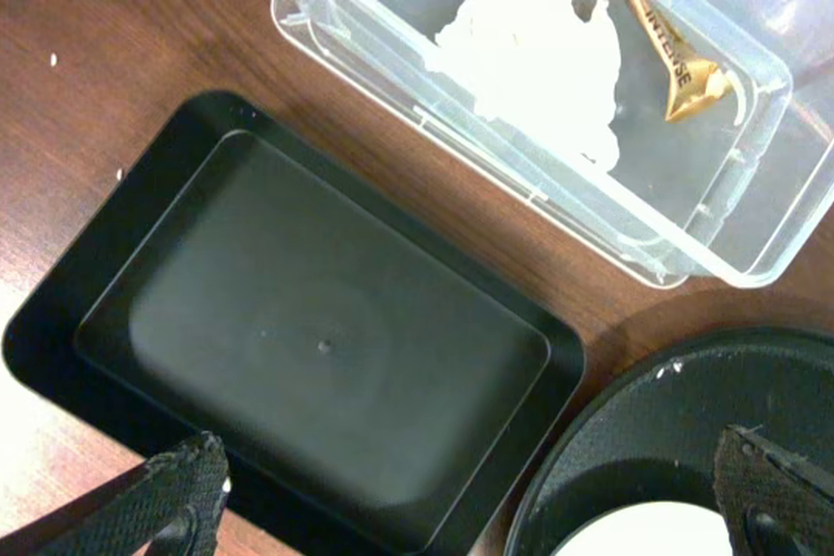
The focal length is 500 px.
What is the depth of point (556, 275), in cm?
33.6
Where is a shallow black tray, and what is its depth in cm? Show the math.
Position in the image: (255, 311)
Edge pixels: (96, 215), (504, 496)
Size in pixels = sqrt((504 - 96)^2 + (496 - 215)^2) = 495 px
True size ≈ 28.0 cm
Distance = focal length * true size / size in pixels = 500 * 28.0 / 495 = 28.3 cm
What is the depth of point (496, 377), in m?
0.326
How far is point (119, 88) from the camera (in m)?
0.297
